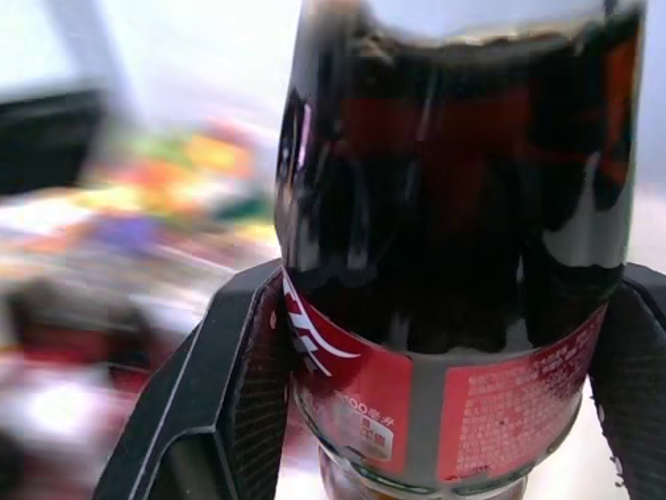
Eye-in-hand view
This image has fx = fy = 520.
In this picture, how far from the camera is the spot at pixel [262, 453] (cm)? It's about 7.0 cm away.
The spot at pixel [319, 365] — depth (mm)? It's 72 mm away.
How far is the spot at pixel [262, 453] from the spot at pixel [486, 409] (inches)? That's roughly 1.2 in.
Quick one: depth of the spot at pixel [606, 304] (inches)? It's roughly 2.7 in from the lens.
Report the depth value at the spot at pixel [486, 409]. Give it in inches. The spot at pixel [486, 409] sits about 2.6 in away.
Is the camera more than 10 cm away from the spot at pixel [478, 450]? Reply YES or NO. NO
